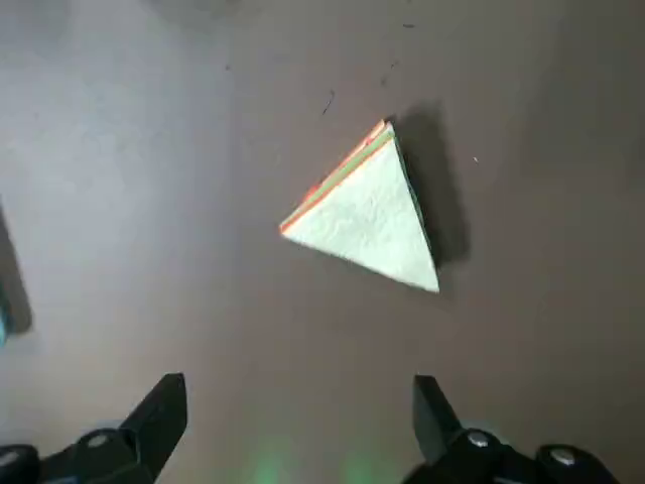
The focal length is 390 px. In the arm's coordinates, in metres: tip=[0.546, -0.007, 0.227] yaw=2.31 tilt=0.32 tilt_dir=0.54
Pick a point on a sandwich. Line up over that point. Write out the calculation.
Sandwich: pixel (363, 212)
Where the gripper would land: (327, 221)
Offset right in the image ≈ 0.027 m
Offset up in the image ≈ 0.008 m
Image right, in the arm's axes = (cos(yaw), sin(yaw)) = (cos(2.31), sin(2.31)) = (-0.674, 0.739)
Image up, in the arm's axes = (-sin(yaw), cos(yaw)) = (-0.739, -0.674)
Move = offset right · image right + offset up · image up = 0.027 · (-0.674, 0.739) + 0.008 · (-0.739, -0.674) = (-0.024, 0.015) m
New position = tip + move = (0.546, -0.007) + (-0.024, 0.015) = (0.522, 0.008) m
Distance to move = √((-0.024)² + 0.015²) = 0.028 m
Lined up to begin with (within 0.02 m)? 0.028 ≥ 0.02, so no
